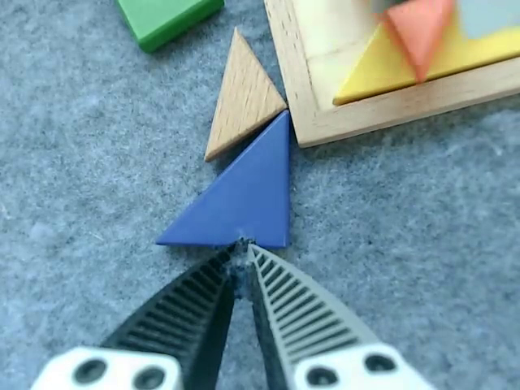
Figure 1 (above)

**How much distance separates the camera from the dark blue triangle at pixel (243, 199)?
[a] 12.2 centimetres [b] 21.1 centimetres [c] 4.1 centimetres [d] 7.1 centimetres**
a

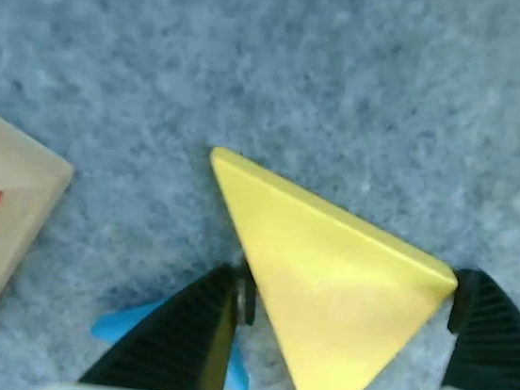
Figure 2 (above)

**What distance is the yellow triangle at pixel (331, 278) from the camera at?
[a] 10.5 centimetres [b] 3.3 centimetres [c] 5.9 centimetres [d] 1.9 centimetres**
a

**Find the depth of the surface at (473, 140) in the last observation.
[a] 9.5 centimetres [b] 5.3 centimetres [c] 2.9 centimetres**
a

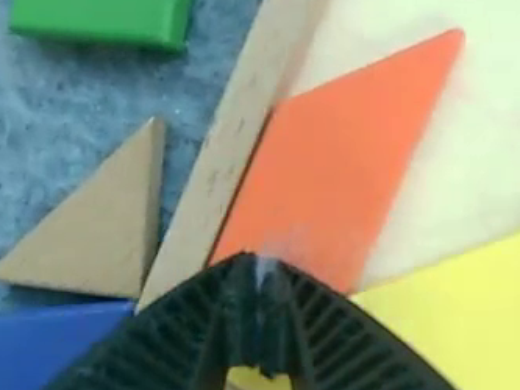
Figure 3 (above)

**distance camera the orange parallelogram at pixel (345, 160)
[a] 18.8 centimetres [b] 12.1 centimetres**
b

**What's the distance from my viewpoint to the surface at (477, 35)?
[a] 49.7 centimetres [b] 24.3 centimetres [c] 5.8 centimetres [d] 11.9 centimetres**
d

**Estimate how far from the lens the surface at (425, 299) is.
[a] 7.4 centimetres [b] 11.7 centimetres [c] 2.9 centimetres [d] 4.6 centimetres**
b

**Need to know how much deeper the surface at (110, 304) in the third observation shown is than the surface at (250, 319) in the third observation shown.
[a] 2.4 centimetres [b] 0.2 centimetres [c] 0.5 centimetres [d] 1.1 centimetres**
a

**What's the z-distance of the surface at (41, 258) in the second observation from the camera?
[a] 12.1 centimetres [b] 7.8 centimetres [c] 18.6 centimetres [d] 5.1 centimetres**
a

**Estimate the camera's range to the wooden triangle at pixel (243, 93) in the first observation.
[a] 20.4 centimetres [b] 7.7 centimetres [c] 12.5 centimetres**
c

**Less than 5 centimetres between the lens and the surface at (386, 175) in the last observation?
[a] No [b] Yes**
a

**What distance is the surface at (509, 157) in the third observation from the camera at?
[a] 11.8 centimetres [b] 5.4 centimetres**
a

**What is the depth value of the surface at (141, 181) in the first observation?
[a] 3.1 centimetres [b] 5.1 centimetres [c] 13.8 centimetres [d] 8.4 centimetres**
c

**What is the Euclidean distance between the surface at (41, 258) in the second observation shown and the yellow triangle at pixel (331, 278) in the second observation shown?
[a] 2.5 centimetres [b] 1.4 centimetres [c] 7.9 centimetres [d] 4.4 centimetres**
c

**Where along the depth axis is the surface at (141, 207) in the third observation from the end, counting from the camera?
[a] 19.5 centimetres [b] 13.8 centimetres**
b

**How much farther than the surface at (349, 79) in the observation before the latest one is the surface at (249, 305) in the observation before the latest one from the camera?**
2.1 centimetres.

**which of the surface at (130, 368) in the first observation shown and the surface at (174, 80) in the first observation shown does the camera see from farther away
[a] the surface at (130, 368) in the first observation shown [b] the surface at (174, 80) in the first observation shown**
b

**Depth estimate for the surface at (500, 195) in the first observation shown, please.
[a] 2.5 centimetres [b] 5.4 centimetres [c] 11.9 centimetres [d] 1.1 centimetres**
c

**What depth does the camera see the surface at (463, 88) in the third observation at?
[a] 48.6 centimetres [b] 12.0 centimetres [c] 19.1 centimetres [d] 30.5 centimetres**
b

